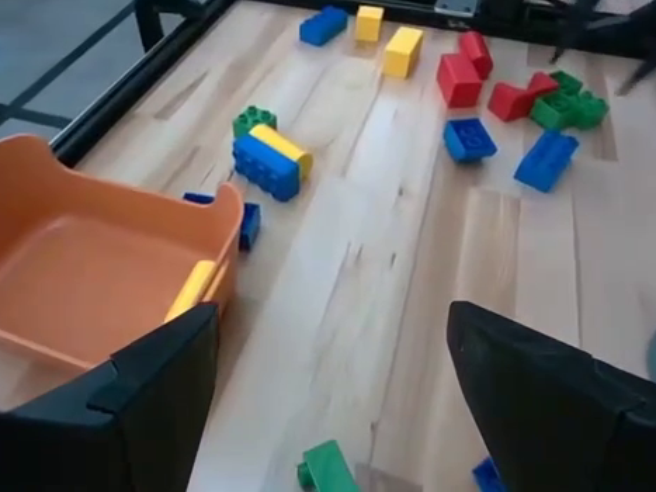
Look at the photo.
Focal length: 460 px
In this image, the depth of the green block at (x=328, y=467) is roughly 24.4 cm.
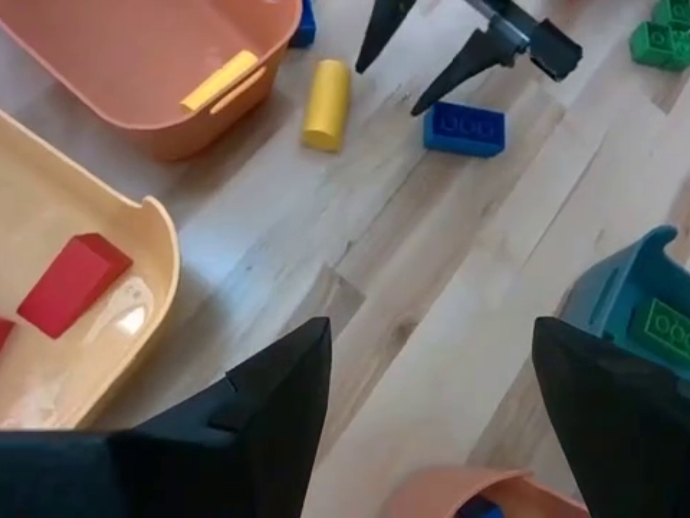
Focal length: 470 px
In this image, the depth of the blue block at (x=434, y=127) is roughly 36.6 cm.
